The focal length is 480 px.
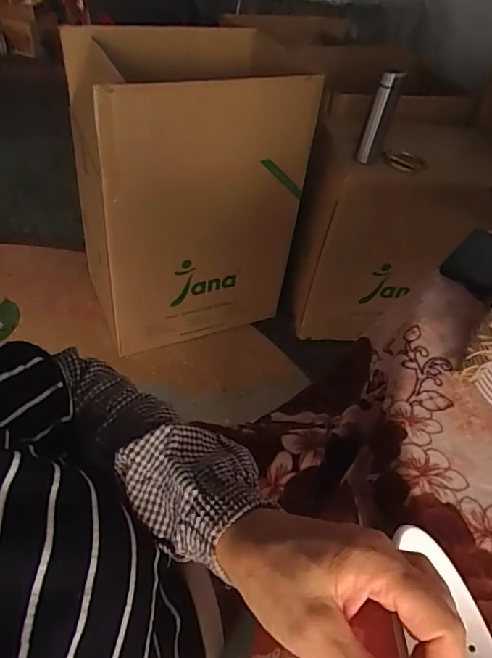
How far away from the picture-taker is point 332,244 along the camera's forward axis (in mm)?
1483

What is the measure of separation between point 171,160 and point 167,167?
2.3 cm

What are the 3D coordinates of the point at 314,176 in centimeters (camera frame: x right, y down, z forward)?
(19.0, -42.6, 133.5)

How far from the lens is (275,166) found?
122.1 centimetres

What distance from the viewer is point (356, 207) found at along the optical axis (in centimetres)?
137.6

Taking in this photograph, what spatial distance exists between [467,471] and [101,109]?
876 millimetres

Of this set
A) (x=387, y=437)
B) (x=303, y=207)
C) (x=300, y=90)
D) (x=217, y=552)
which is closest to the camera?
(x=217, y=552)

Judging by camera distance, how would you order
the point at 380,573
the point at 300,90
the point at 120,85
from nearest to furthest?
1. the point at 380,573
2. the point at 120,85
3. the point at 300,90

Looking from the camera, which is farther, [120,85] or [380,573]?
[120,85]

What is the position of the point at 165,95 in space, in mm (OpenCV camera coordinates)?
(-156, -454, 924)

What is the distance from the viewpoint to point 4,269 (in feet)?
4.815

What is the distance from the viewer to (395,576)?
0.714ft

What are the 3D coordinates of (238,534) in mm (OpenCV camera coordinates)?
(-4, 105, 253)

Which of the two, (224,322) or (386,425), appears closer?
(386,425)

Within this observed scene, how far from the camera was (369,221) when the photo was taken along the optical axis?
1.398 m

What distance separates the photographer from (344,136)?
1.259m

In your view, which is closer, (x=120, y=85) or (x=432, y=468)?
(x=432, y=468)

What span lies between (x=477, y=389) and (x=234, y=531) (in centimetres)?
38.6

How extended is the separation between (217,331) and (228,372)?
0.136m

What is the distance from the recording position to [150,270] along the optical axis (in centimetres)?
132.2

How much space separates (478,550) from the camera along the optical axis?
412 mm

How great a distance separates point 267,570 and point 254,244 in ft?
4.016

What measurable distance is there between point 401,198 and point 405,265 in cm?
22.2
